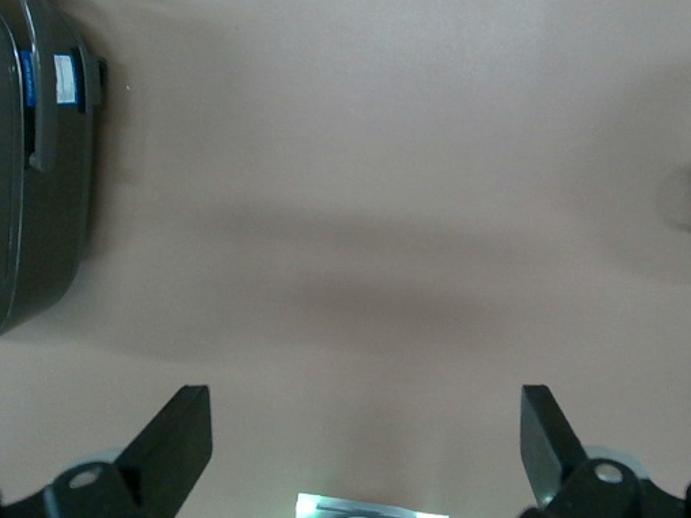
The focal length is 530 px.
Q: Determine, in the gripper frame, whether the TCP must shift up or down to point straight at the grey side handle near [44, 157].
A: up
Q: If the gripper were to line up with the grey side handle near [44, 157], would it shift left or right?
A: left
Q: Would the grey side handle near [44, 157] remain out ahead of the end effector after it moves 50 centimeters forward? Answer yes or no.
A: no
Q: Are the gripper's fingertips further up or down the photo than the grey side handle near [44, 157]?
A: down
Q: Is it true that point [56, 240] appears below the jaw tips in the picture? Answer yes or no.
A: no
